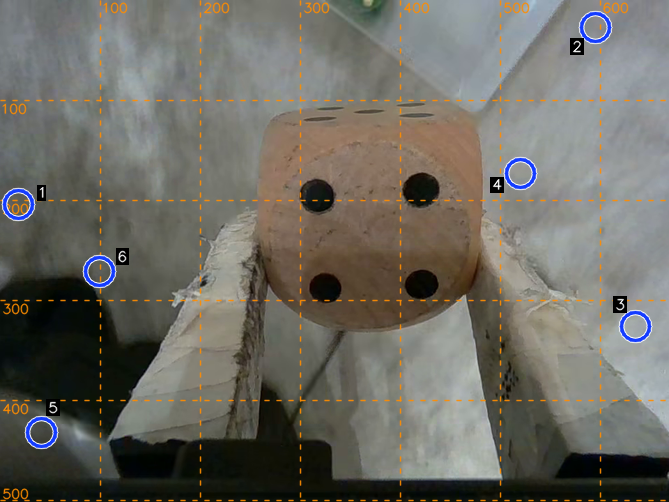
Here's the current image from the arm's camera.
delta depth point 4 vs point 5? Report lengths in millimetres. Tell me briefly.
186 mm, approximately.
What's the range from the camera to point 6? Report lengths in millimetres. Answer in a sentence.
The depth is 512 mm.
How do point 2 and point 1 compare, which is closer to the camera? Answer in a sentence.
Point 2 sits closer.
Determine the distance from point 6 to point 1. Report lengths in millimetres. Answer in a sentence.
It comes to 111 mm.
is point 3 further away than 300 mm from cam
Yep.
